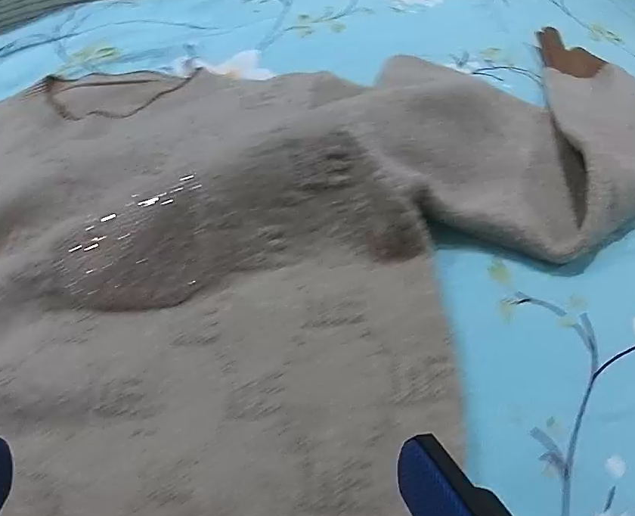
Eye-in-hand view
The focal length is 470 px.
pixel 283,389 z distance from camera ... 16.5 centimeters
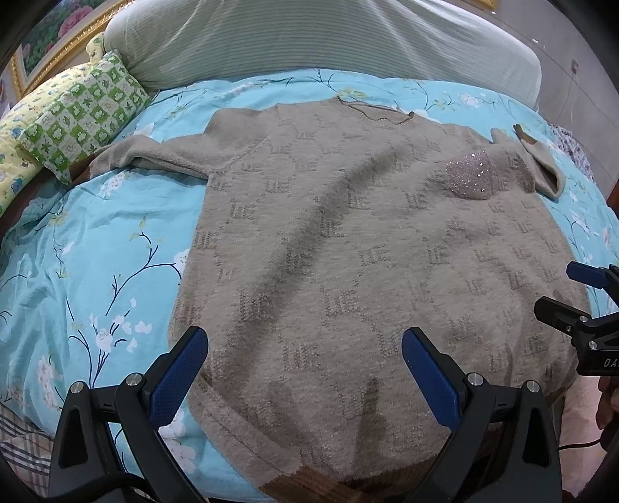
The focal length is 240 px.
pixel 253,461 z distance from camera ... 10.2 centimeters
